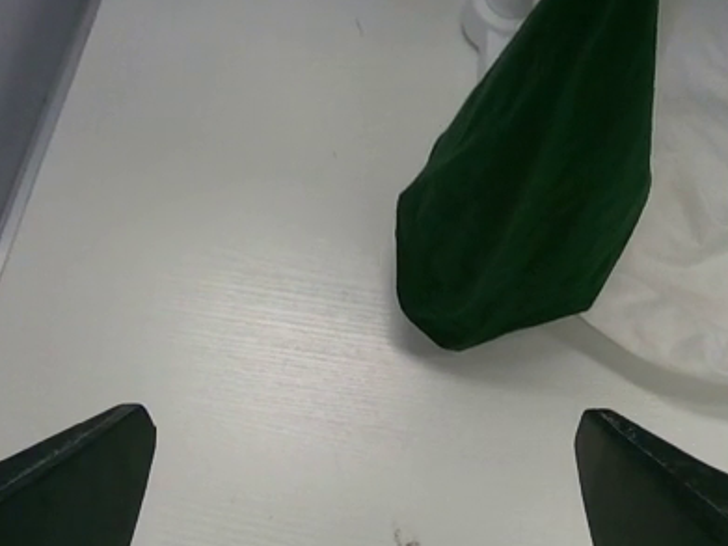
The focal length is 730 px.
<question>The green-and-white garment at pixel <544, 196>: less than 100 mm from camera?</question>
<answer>No</answer>
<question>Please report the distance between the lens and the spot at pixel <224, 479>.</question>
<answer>429 mm</answer>
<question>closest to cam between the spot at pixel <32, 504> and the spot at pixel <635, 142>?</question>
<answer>The spot at pixel <32, 504></answer>
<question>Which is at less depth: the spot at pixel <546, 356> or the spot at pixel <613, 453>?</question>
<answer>The spot at pixel <613, 453></answer>
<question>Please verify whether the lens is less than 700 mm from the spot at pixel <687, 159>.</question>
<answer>Yes</answer>
